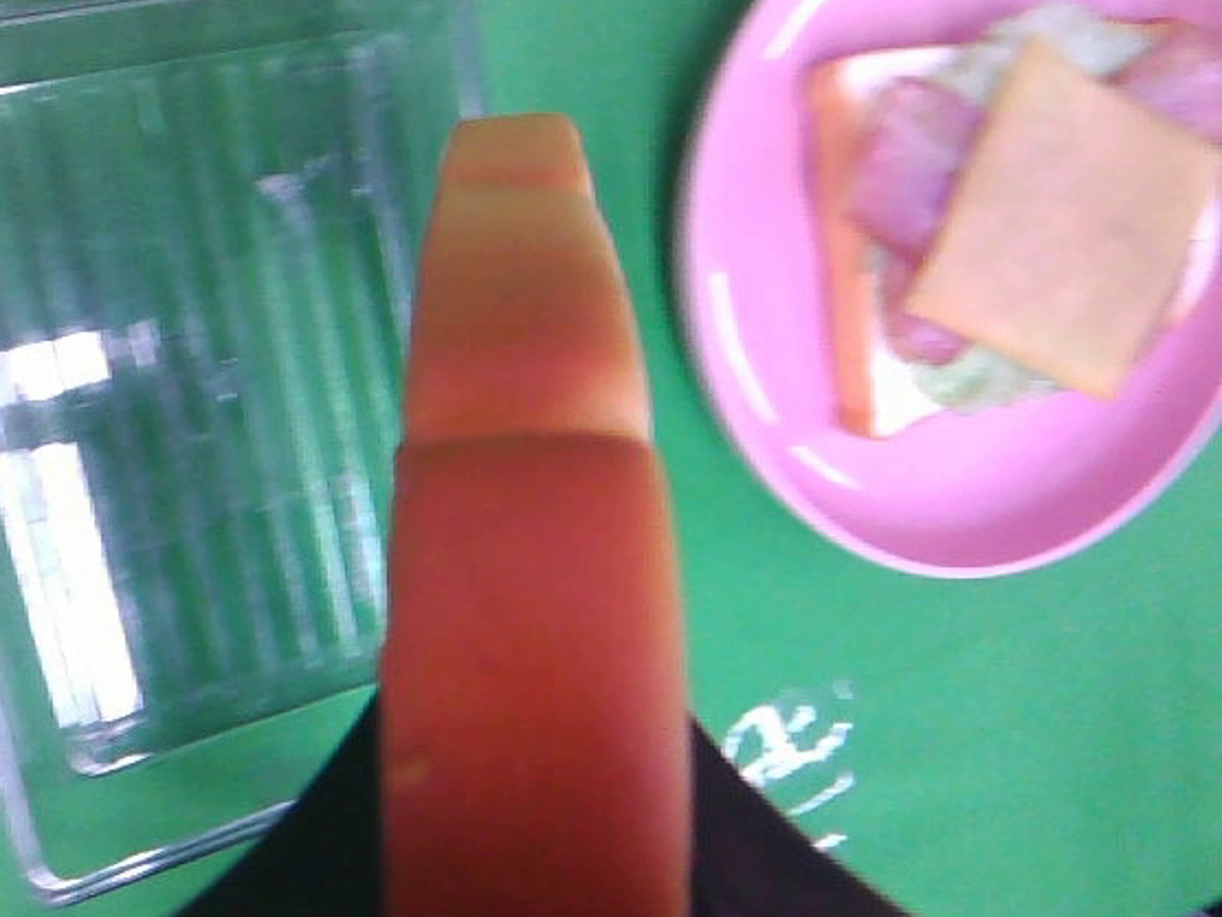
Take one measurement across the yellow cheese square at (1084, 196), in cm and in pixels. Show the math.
Actual size ≈ 8.0 cm
Edges: (1010, 357), (1130, 100)
Apparent size = √((1130 - 1010)² + (357 - 100)²) = 284 px
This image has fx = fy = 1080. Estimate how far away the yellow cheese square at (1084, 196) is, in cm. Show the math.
Distance from the camera = focal length × actual size / apparent size = 1080 × 8.0 / 284 = 30.4 cm
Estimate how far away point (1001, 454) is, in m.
0.354
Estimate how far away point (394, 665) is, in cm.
6.2
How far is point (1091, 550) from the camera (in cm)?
38.4
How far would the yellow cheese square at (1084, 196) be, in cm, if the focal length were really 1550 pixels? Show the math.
Distance from the camera = focal length × actual size / apparent size = 1550 × 8.0 / 284 = 43.7 cm
